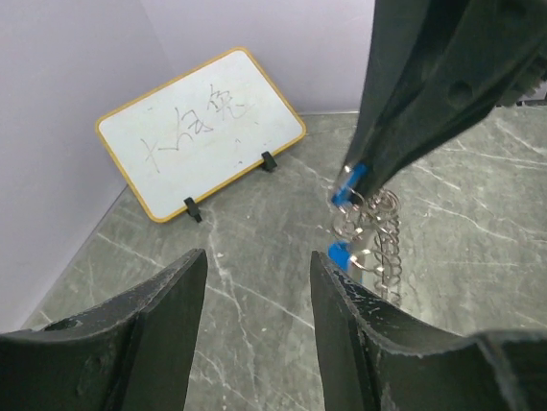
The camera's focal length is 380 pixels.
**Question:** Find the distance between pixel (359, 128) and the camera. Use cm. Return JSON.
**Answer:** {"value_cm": 16.3}

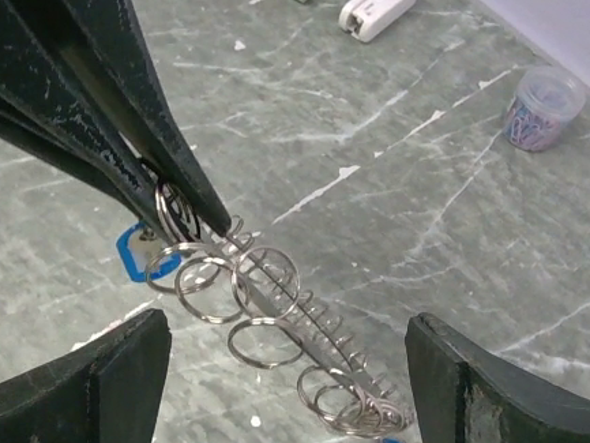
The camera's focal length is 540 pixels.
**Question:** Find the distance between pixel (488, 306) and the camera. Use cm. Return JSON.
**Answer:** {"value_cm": 42.4}

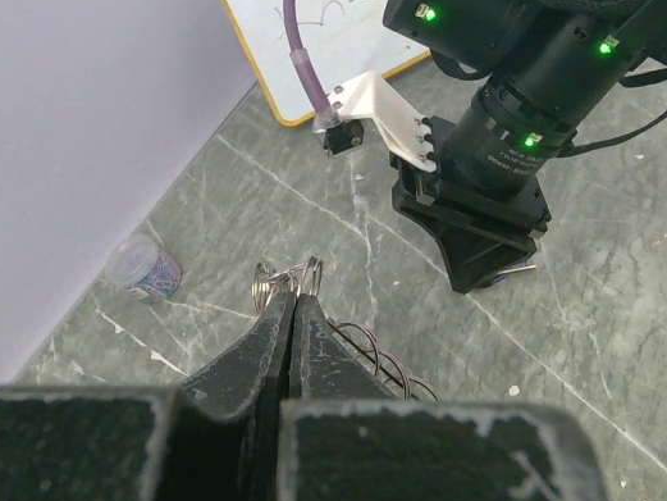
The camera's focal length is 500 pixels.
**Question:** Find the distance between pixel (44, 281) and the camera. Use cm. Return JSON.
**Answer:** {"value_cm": 58.4}

